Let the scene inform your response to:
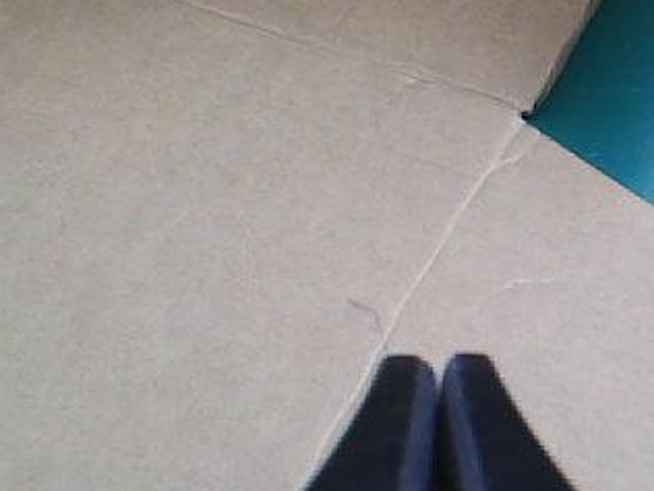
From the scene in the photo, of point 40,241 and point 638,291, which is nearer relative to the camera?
point 638,291

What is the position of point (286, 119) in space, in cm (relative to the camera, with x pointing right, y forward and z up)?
(-1.3, 34.0, 4.2)

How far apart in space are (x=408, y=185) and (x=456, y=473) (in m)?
0.225

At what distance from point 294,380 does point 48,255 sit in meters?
0.094

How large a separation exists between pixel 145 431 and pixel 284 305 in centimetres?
5.1

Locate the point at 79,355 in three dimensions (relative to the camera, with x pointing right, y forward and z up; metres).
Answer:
(-0.071, 0.308, -0.031)

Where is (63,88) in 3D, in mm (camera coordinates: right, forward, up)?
(-93, 369, 56)

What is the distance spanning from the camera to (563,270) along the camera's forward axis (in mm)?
289

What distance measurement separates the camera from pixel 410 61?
1.123ft

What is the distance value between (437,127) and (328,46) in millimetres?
56

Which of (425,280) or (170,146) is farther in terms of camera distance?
(170,146)

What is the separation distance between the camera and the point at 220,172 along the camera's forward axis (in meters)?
0.334

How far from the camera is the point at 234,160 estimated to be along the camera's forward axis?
1.099 feet

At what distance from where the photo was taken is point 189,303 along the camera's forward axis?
0.310 m

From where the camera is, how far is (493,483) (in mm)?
90

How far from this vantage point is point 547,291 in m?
0.286

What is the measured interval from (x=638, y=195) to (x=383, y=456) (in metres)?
0.222

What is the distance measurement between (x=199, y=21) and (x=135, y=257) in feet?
0.327

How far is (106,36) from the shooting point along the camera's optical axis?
37.9cm

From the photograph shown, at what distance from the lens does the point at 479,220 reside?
0.995 feet
